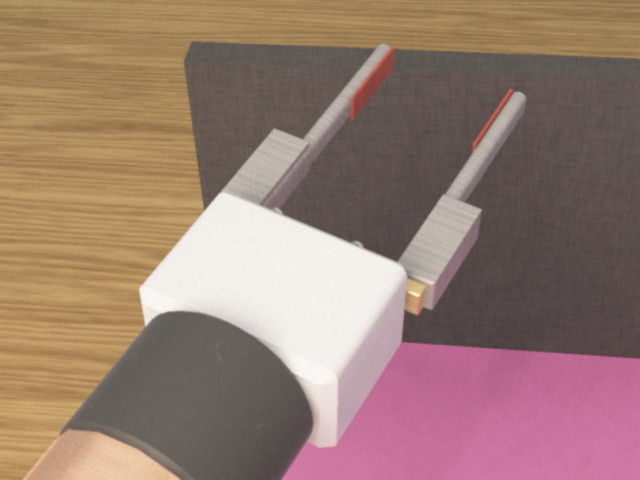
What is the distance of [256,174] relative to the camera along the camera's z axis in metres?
0.488

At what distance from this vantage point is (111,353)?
5.424 ft

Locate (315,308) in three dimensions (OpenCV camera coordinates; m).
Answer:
(-0.002, 0.024, 0.424)

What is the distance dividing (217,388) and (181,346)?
2.0cm

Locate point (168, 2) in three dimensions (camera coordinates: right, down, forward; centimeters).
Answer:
(-28.8, -45.2, 234.7)

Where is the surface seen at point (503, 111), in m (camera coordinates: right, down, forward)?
(0.077, -0.054, 0.516)

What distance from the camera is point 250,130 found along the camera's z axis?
2.255 feet

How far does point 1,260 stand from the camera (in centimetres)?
180.6

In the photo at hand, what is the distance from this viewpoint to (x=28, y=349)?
5.465ft

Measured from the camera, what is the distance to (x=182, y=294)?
428mm

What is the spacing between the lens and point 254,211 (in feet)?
1.488

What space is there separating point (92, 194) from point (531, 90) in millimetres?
1351

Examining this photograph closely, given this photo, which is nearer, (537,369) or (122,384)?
(122,384)

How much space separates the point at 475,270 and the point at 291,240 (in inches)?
12.06

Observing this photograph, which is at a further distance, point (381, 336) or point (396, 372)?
point (396, 372)

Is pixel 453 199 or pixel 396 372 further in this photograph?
pixel 396 372

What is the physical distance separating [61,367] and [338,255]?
4.130 feet

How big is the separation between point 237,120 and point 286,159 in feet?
0.644

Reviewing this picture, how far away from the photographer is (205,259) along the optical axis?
43.8 centimetres

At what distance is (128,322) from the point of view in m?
1.696

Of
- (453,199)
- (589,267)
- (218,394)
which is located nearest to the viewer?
(218,394)

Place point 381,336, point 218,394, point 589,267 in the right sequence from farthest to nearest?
point 589,267
point 381,336
point 218,394

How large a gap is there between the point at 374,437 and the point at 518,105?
0.273m
